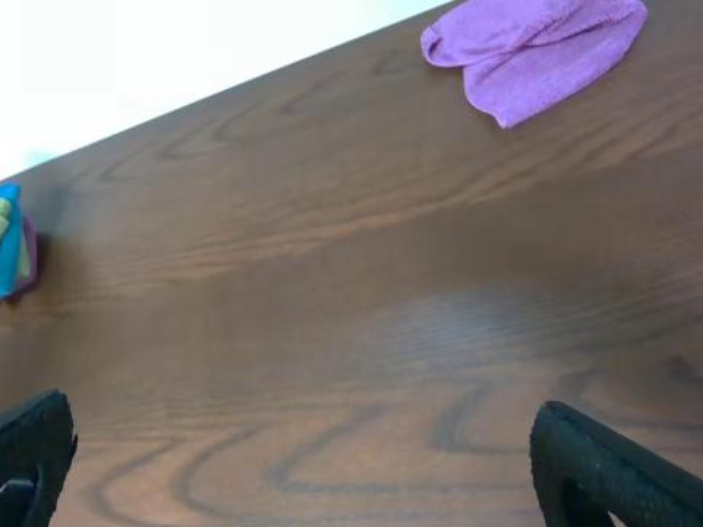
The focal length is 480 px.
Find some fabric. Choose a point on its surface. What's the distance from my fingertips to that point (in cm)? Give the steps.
Where the fingertips would meet: at (297, 435), depth ≈ 9.5 cm
Fabric: at (535, 46), depth ≈ 52.6 cm
Ahead = object depth - fingertip depth = 52.6 - 9.5 = 43.1 cm
Right of the fingertips ≈ 26.4 cm
Down from the fingertips ≈ -27.5 cm
Total distance = √(ahead² + right² + down²) = √(43.1² + 26.4² + (-27.5)²) = 57.5 cm
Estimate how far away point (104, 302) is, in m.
0.590
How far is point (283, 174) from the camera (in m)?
0.588
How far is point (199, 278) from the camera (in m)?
0.549
